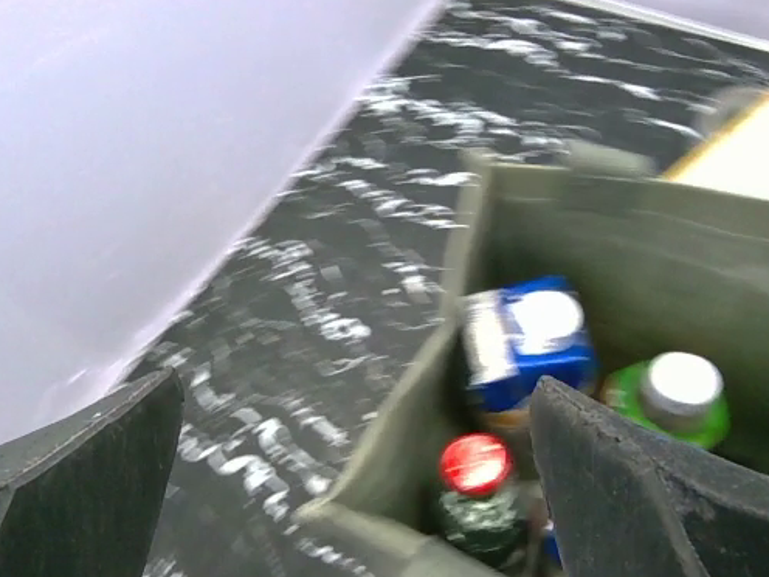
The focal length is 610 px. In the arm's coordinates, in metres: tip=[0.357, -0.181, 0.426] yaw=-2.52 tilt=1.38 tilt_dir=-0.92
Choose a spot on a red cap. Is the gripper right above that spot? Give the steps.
Red cap: at (475, 461)
Spot straight below the gripper: (447, 568)
Error right in the picture ≈ 0.028 m
Error up in the picture ≈ 0.014 m
Picture right, in the arm's axes = (cos(yaw), sin(yaw)) = (cos(-2.52), sin(-2.52)) = (-0.813, -0.582)
Picture up, in the arm's axes = (-sin(yaw), cos(yaw)) = (0.582, -0.813)
Move = error right × picture right + error up × picture up = 0.028 × (-0.813, -0.582) + 0.014 × (0.582, -0.813) = (-0.015, -0.028) m
Target = tip + move = (0.357, -0.181) + (-0.015, -0.028) = (0.342, -0.209) m
Length of the move = √((-0.015)² + (-0.028)²) = 0.032 m
Lined up (within 0.02 m)? 0.032 ≥ 0.02, so no
